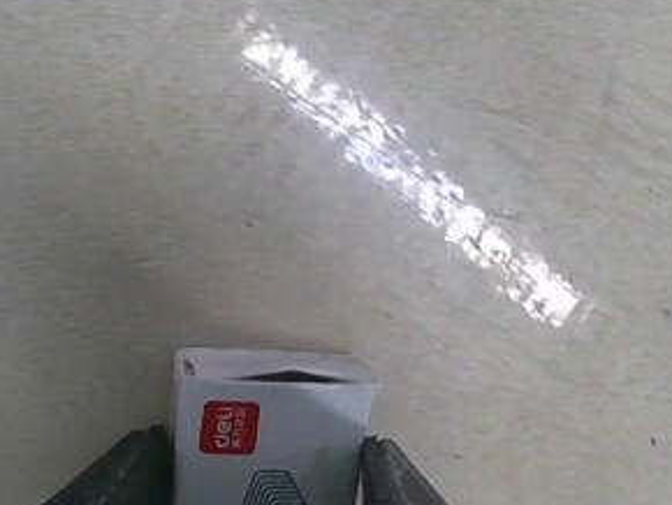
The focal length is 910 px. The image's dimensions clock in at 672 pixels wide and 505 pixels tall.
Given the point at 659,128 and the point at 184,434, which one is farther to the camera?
the point at 659,128

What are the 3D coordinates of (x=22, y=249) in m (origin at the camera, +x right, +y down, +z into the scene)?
(-0.048, 0.000, 0.136)

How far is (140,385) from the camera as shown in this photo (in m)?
0.145

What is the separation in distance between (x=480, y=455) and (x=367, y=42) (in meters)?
0.076

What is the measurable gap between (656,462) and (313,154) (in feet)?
0.299

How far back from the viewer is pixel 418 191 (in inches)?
5.92

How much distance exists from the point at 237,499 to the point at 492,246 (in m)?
0.060

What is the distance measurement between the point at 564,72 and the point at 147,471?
92 millimetres

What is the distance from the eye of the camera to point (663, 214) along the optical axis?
16.3cm

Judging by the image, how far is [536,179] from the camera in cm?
15.5

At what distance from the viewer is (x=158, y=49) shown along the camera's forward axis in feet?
0.445

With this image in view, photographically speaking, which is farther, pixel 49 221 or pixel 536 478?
pixel 536 478

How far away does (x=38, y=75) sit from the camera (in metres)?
0.132

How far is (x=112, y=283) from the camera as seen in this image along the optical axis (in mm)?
141

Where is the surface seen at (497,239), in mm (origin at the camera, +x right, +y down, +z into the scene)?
(27, -2, 156)

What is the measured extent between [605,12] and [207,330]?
0.275ft

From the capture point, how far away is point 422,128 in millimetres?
148

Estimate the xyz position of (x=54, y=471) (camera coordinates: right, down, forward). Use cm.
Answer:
(-4.6, 3.6, 14.4)

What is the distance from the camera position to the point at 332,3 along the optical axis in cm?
14.1

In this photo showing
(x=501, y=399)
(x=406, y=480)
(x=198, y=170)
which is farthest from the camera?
(x=501, y=399)

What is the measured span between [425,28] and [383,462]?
2.67 inches

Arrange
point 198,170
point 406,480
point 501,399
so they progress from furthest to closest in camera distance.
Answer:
point 501,399 → point 198,170 → point 406,480

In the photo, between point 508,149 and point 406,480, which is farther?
point 508,149
